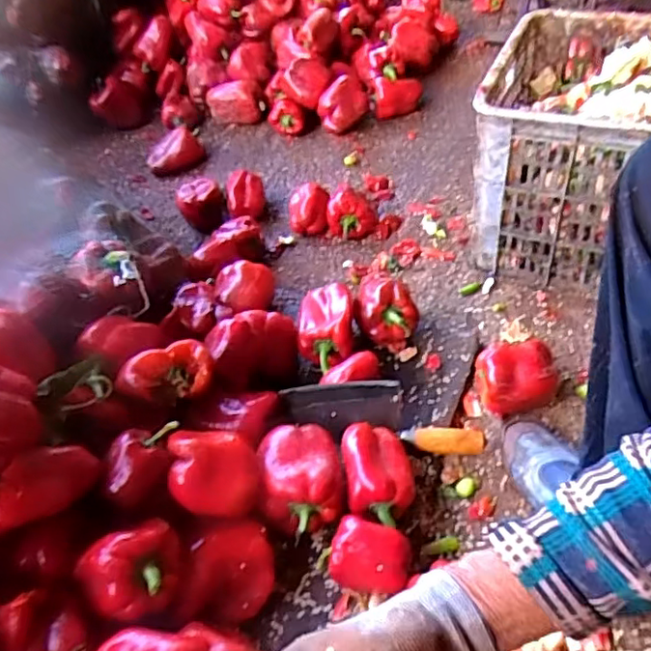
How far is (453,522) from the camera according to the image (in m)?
0.718

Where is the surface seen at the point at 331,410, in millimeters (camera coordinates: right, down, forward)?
(8, 109, 778)

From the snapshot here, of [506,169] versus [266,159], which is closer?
[506,169]

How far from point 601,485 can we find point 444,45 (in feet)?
4.794

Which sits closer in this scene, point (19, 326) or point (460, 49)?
point (19, 326)

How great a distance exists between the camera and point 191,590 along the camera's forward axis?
616 mm

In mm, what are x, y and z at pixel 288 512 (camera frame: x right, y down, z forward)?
(-42, 211, 680)

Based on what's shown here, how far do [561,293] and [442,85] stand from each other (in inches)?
30.37

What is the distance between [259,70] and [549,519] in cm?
139.4

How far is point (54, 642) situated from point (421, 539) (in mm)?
390

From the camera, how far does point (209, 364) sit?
2.366 ft

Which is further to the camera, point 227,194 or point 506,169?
point 227,194

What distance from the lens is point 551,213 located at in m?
0.861

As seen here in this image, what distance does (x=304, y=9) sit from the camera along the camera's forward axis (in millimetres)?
1594

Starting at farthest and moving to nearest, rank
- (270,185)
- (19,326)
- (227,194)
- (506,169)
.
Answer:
(270,185) → (227,194) → (506,169) → (19,326)

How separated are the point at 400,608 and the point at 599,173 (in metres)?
0.659

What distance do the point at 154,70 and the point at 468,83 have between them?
32.60 inches

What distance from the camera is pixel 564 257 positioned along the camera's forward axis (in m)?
0.910

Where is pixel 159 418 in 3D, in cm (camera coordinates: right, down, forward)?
(-19.1, 10.8, 69.3)

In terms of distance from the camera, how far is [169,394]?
70.5 cm

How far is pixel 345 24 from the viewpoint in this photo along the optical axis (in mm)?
1562

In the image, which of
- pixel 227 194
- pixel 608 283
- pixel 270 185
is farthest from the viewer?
pixel 270 185

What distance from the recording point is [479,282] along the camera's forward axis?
985mm
